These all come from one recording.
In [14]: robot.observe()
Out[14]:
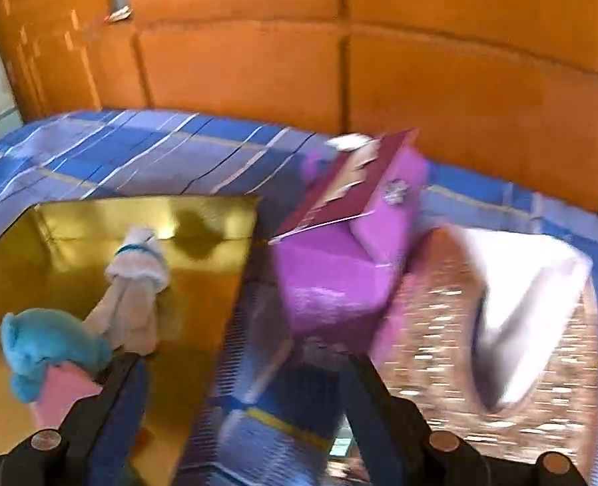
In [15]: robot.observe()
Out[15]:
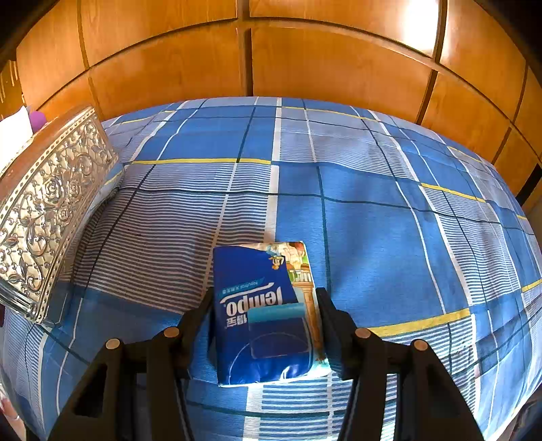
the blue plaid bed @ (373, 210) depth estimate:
16.4 centimetres
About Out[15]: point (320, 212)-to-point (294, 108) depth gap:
12.3 centimetres
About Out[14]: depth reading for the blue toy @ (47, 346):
22.9 centimetres
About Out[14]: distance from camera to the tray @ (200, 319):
32.1 centimetres
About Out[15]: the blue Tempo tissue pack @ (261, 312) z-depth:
8.9 centimetres
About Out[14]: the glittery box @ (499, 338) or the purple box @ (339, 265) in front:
The glittery box
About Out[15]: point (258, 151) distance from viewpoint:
20.9 centimetres
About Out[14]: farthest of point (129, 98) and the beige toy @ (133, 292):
Point (129, 98)
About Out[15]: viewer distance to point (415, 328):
10.3 centimetres
